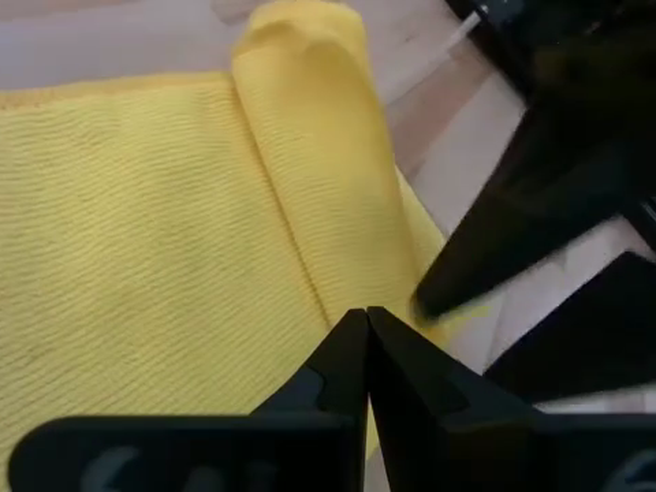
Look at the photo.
- estimated 3D distance, the spot at pixel (528,205) to the spot at pixel (18,274): 12.5 cm.
- viewer distance to the spot at pixel (457,435): 5.2 cm.
- the spot at pixel (522,197) depth value: 11.1 cm.
- depth reading for the spot at pixel (18,274): 10.6 cm.
- closer: the spot at pixel (52,64) or the spot at pixel (528,205): The spot at pixel (528,205).
- depth to the spot at pixel (235,179): 16.3 cm.
